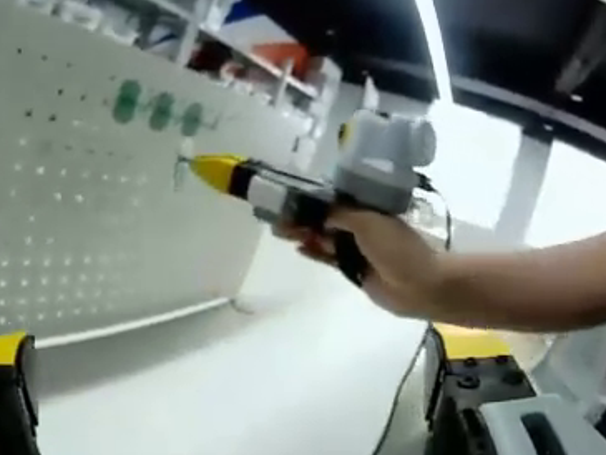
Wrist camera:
Give me the depth of the spot at x=83, y=253.
Estimated at 13.4 inches.
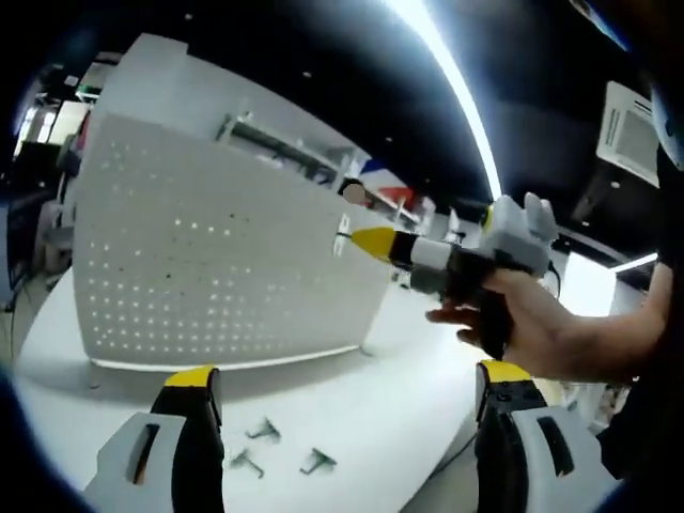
Give me the depth of the spot at x=336, y=408.
Estimated at 14.2 inches.
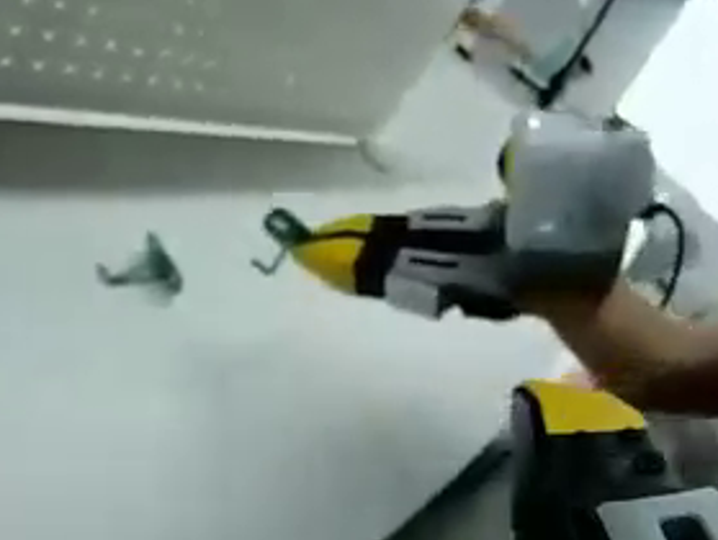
Give me the depth of the spot at x=384, y=163.
Estimated at 28.1 inches.
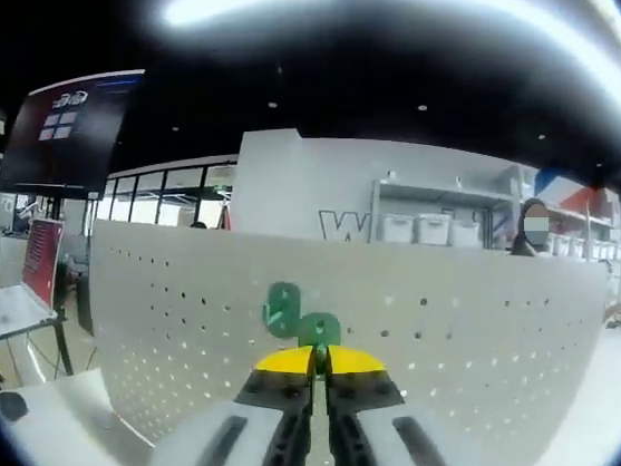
Give me the depth of the spot at x=273, y=129.
Estimated at 111.9 inches.
